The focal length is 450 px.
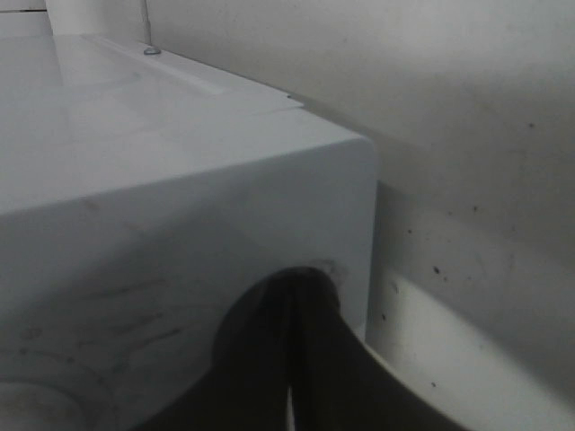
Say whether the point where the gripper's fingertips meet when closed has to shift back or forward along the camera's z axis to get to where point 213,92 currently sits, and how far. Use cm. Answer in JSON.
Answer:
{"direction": "forward", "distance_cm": 2.3}

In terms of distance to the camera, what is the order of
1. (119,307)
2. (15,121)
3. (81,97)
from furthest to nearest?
1. (81,97)
2. (15,121)
3. (119,307)

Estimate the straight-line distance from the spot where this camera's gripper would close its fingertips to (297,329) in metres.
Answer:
0.026

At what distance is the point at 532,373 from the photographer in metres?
0.106

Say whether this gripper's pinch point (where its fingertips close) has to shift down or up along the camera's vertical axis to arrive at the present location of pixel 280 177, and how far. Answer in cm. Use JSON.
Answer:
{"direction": "up", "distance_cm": 3.6}

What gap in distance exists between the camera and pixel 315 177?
100 mm

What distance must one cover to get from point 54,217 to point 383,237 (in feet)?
0.320

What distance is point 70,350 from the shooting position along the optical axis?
8.2 centimetres

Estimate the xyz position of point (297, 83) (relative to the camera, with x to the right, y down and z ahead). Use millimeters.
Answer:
(4, -42, 165)

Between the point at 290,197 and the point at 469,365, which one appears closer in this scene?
the point at 290,197

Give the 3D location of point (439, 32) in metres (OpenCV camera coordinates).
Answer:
(0.036, -0.040, 0.108)

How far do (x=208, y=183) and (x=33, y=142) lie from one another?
0.042 m

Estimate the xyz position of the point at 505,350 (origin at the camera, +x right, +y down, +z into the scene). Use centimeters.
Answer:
(5.4, 3.7, 11.2)

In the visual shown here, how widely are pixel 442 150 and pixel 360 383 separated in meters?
0.066

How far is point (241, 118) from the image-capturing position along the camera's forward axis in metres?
0.117

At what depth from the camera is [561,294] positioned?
0.315ft

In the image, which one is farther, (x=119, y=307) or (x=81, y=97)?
(x=81, y=97)

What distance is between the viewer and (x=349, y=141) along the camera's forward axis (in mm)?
103

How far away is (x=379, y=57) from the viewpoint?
127mm

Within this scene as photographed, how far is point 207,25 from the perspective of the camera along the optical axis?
8.74 inches

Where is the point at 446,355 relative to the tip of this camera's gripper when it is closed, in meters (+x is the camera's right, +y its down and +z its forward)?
(0.045, 0.013, 0.009)

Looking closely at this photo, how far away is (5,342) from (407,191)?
10.0 centimetres

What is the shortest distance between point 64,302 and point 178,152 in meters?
0.035

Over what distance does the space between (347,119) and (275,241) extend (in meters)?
0.061

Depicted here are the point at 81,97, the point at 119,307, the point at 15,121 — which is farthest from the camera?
the point at 81,97

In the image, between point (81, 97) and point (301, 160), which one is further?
point (81, 97)

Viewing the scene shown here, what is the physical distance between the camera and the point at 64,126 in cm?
10.8
